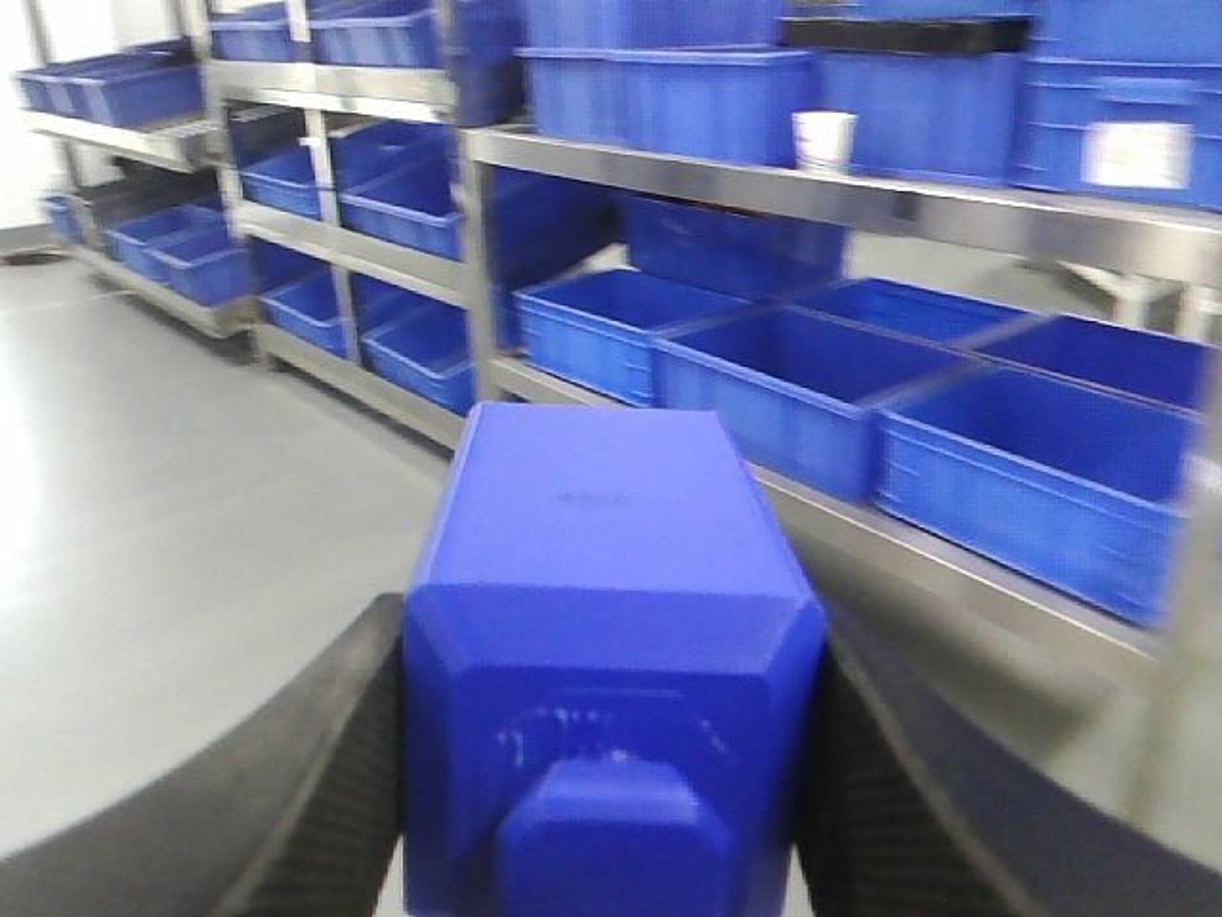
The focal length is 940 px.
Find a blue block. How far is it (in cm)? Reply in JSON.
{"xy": [613, 631], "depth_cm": 10.2}
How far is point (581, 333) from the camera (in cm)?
193.0
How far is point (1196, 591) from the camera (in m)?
1.052
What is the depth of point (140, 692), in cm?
170.5
